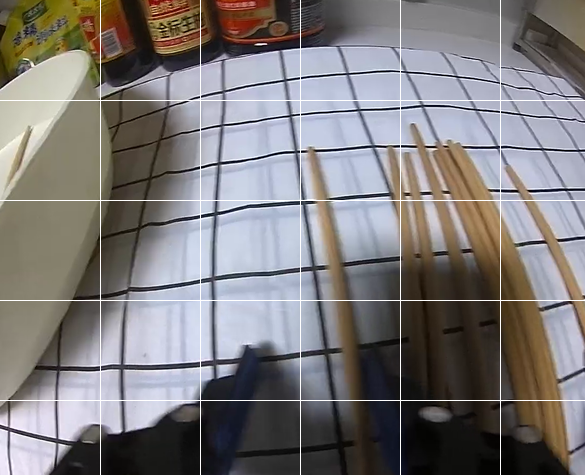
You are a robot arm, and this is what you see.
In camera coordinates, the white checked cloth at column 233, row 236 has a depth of 6.2 inches.
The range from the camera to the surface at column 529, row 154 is 7.1 inches.
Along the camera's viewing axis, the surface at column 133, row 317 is 5.4 inches out.
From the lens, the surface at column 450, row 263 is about 5.5 inches away.
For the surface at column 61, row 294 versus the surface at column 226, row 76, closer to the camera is the surface at column 61, row 294.
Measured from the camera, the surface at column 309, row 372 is 4.7 inches away.
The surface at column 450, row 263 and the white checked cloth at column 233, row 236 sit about 4.2 inches from each other.
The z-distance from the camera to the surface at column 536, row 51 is 10.7 inches.
